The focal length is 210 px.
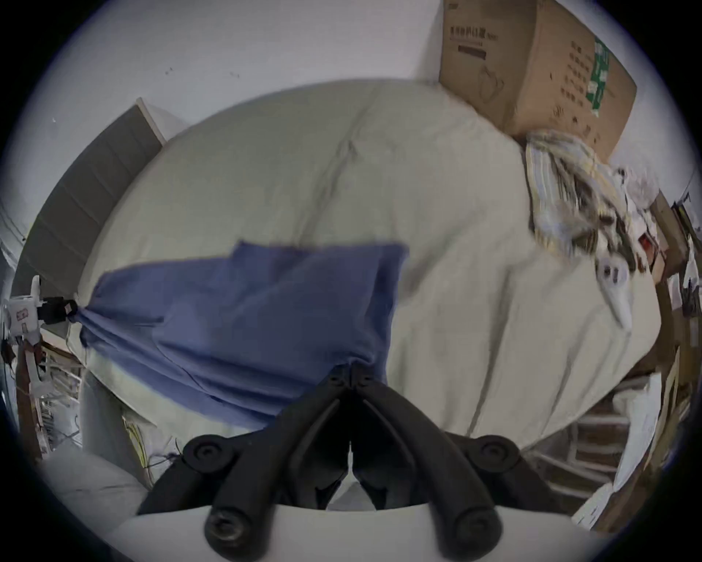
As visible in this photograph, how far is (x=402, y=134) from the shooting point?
0.331 meters

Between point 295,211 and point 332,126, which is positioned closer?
point 295,211

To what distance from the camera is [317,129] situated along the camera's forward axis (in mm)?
361

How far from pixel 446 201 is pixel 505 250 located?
3.90 inches

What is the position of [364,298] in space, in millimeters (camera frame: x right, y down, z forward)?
(12, 15, 186)

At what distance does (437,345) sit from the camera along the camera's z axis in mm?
172

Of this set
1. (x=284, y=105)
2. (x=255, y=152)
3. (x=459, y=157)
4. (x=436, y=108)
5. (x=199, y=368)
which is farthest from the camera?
(x=284, y=105)

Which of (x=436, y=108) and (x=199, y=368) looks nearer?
(x=199, y=368)

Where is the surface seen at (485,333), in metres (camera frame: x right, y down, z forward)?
(0.130, 0.051, 0.171)

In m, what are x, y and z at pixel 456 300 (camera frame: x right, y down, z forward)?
(0.105, 0.019, 0.188)

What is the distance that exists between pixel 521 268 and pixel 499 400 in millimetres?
154

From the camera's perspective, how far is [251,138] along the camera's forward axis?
389 mm

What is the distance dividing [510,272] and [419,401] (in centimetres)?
17.5

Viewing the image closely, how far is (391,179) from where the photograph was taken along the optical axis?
0.270 m

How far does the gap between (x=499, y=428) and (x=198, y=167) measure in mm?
707

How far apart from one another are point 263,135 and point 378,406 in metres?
0.552

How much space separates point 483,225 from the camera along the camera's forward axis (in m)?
0.226

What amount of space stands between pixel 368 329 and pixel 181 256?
0.294m

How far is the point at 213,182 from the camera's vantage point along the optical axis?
32.2 cm

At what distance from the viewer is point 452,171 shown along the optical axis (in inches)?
10.79

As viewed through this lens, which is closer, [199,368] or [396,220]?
[199,368]

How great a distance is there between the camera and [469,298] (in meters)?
0.188

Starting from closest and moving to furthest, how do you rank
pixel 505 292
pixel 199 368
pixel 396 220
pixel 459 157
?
pixel 199 368 → pixel 505 292 → pixel 396 220 → pixel 459 157
